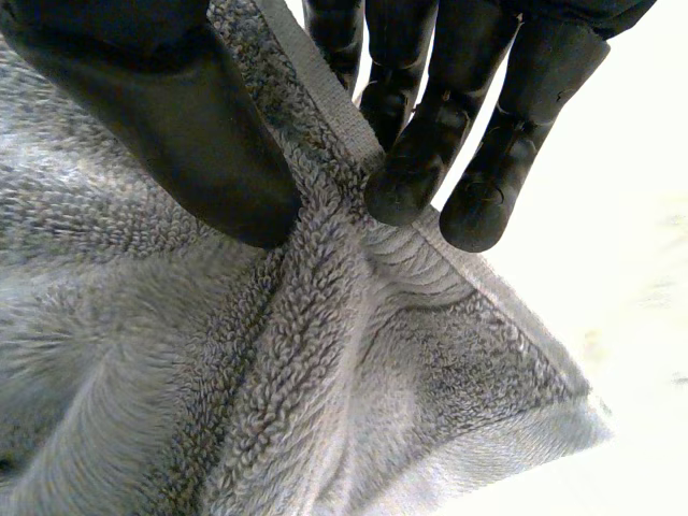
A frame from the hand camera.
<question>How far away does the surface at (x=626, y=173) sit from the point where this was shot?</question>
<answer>The surface at (x=626, y=173) sits about 47 cm away.</answer>
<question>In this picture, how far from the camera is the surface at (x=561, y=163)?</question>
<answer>53 cm or so.</answer>
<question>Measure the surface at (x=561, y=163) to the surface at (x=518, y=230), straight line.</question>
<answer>~10 cm</answer>
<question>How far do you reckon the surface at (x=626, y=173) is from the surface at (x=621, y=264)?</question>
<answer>Looks like 11 cm.</answer>
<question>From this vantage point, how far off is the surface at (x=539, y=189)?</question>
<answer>Roughly 54 cm.</answer>
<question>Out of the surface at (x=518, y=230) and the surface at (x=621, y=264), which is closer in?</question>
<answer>It looks like the surface at (x=621, y=264) is nearer.</answer>
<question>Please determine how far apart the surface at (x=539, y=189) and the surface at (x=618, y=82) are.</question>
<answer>It's about 15 cm.</answer>
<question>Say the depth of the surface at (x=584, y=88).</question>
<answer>Looks like 53 cm.</answer>
